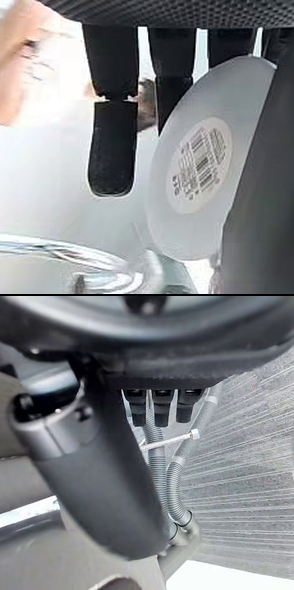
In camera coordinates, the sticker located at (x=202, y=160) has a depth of 0.119m.
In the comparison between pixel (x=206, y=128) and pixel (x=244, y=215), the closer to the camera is pixel (x=244, y=215).
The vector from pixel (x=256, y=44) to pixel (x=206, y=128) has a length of 0.045m.
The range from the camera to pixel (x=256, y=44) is 0.142m.
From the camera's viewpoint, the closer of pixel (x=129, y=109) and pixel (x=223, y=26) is pixel (x=223, y=26).
